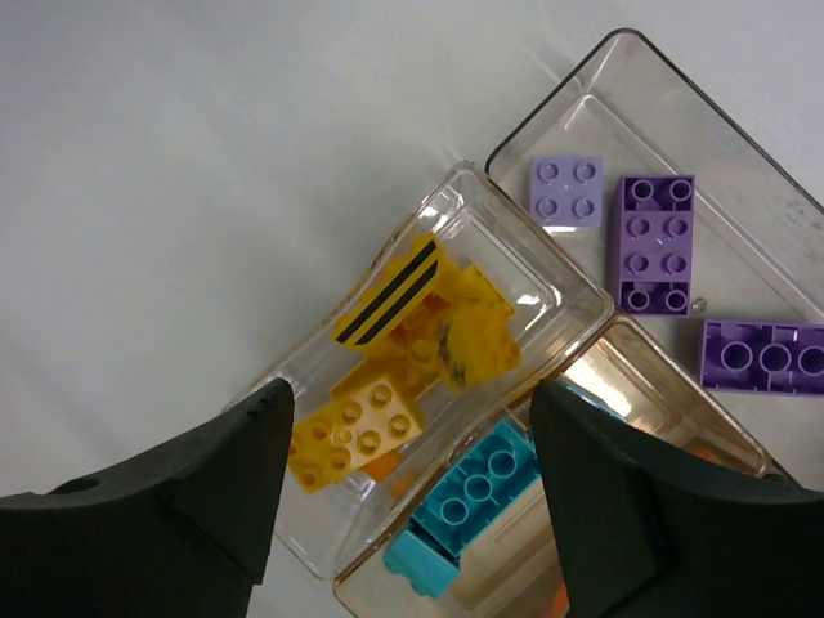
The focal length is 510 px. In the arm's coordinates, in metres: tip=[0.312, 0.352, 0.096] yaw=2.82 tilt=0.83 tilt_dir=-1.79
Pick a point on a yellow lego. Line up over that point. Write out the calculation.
Yellow lego: pixel (365, 424)
Spot straight below the gripper: (435, 359)
Error right in the image ~ -0.032 m
Error up in the image ~ -0.028 m
Image right, in the arm's axes = (cos(yaw), sin(yaw)) = (cos(2.82), sin(2.82)) = (-0.949, 0.316)
Image up, in the arm's axes = (-sin(yaw), cos(yaw)) = (-0.316, -0.949)
Move = error right * image right + error up * image up = -0.032 * (-0.949, 0.316) + (-0.028) * (-0.316, -0.949) = (0.039, 0.016) m
Target = tip + move = (0.312, 0.352) + (0.039, 0.016) = (0.351, 0.368) m
Distance to move = sqrt(0.039**2 + 0.016**2) = 0.042 m
Lined up before the move (within 0.02 m)? 0.042 >= 0.02, so no
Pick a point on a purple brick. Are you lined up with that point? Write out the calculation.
Purple brick: pixel (753, 357)
Spot straight below the gripper: (435, 359)
Error right in the image ~ 0.141 m
Error up in the image ~ 0.001 m
Image right, in the arm's axes = (cos(yaw), sin(yaw)) = (cos(2.82), sin(2.82)) = (-0.949, 0.316)
Image up, in the arm's axes = (-sin(yaw), cos(yaw)) = (-0.316, -0.949)
Move = error right * image right + error up * image up = 0.141 * (-0.949, 0.316) + 0.001 * (-0.316, -0.949) = (-0.134, 0.044) m
Target = tip + move = (0.312, 0.352) + (-0.134, 0.044) = (0.178, 0.396) m
Distance to move = sqrt((-0.134)**2 + 0.044**2) = 0.141 m
Lined up (within 0.02 m)? 0.141 >= 0.02, so no
